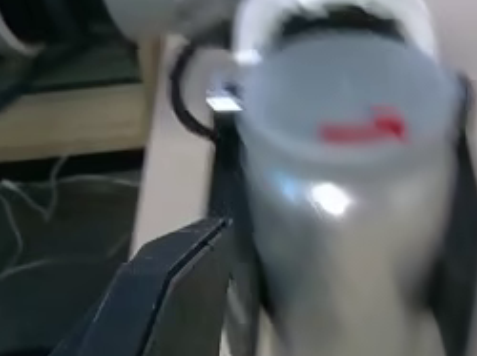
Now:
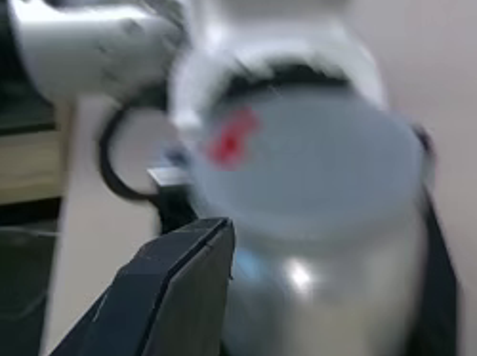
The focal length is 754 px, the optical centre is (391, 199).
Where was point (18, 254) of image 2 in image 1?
[101, 201]
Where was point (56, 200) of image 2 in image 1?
[139, 152]
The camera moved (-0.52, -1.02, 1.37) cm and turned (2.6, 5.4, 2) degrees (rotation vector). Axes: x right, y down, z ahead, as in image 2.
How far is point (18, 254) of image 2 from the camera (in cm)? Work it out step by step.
Match in image 1: (101, 201)
Lens distortion: small
Without the rotation = (101, 201) rotated by (-2.6, -5.4, -2) degrees = (16, 248)
Shift in y = 248 − 254 = -6 px, too small to triangulate
Estimated depth ≈ 117.8 cm
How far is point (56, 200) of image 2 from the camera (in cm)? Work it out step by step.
Match in image 1: (139, 152)
Lens distortion: small
Without the rotation = (139, 152) rotated by (-2.6, -5.4, -2) degrees = (57, 196)
Shift in y = 196 − 200 = -4 px, too small to triangulate
Estimated depth ≈ 121.6 cm
